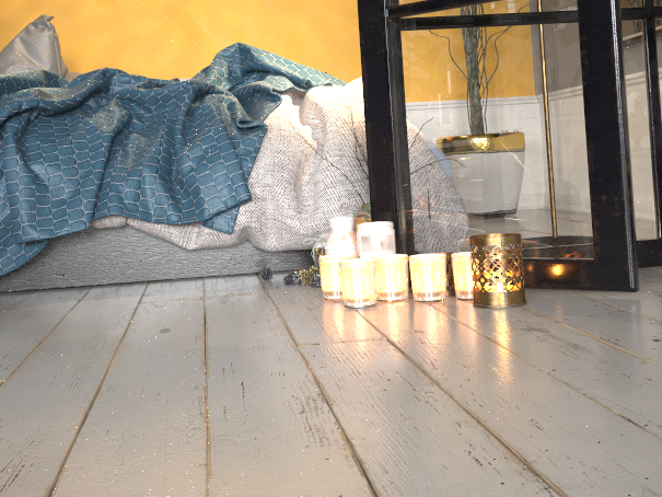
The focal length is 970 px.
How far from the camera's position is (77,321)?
2.13 m

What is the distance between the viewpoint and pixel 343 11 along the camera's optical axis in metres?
4.95

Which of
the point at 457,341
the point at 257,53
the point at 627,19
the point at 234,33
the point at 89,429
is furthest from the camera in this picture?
the point at 234,33

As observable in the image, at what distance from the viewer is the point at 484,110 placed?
7.07 ft

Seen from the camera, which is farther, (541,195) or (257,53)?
(257,53)

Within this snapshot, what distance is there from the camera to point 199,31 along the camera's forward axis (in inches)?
191

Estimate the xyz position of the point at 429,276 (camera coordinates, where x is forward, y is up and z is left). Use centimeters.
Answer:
(206, -6, -21)

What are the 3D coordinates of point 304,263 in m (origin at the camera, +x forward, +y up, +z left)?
(2.84, -0.04, 0.08)

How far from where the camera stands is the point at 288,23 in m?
4.91

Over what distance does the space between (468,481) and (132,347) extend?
3.11 ft

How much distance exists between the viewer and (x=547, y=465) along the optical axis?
98cm

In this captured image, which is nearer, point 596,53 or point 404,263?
point 596,53

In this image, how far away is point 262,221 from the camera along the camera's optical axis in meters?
2.68

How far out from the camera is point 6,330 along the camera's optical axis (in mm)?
2070

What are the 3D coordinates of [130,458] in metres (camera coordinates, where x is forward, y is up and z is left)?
(1.09, -0.23, 0.22)

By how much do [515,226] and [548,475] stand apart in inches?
48.6

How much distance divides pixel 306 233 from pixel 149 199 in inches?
17.4

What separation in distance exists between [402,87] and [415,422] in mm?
1260

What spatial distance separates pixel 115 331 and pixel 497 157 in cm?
90

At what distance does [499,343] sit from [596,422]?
490mm

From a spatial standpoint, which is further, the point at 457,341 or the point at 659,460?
the point at 457,341

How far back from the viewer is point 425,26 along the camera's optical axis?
2.22m

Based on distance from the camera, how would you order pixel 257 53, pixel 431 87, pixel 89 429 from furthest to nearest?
pixel 257 53 → pixel 431 87 → pixel 89 429
